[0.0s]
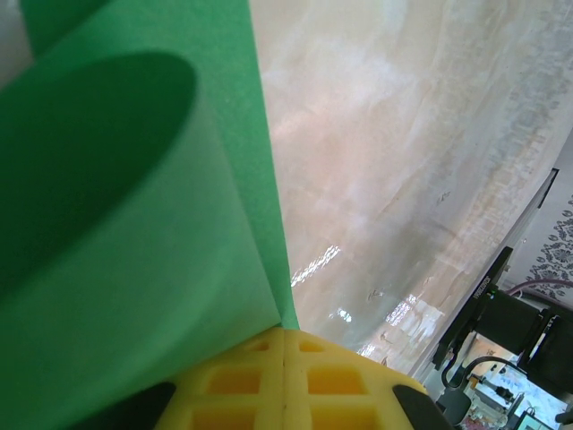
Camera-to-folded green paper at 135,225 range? From the viewpoint of this photo, the folded green paper at 135,225 is 0.05 metres away.
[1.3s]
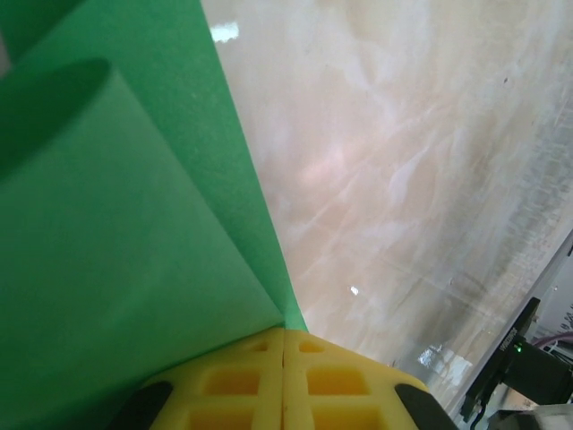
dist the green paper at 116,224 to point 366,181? distance from the green paper at 116,224 to point 366,181 is roughly 0.07 metres
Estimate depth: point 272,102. The distance between the camera and point 272,102 comes out to 0.06 metres.
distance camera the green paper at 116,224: The camera is separated from the green paper at 116,224 by 0.05 metres.
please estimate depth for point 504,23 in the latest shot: The scene depth at point 504,23 in the latest shot is 0.12 metres.
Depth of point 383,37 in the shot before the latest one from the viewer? Looking through the camera, point 383,37 in the shot before the latest one is about 0.07 metres away.
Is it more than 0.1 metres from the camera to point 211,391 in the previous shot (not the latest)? no
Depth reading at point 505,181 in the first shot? The scene depth at point 505,181 in the first shot is 0.26 metres.
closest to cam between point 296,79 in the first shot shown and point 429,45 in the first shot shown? When point 296,79 in the first shot shown and point 429,45 in the first shot shown are compared by distance to the camera, the closer is point 296,79 in the first shot shown.
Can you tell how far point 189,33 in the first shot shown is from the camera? Point 189,33 in the first shot shown lies at roughly 0.04 metres from the camera.
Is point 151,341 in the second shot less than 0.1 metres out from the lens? yes
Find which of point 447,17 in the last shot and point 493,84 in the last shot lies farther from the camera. For point 447,17 in the last shot versus point 493,84 in the last shot, the deeper object is point 493,84 in the last shot.
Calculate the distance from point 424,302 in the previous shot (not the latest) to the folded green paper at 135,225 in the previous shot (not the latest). The distance from point 424,302 in the previous shot (not the latest) to the folded green paper at 135,225 in the previous shot (not the latest) is 0.22 metres.
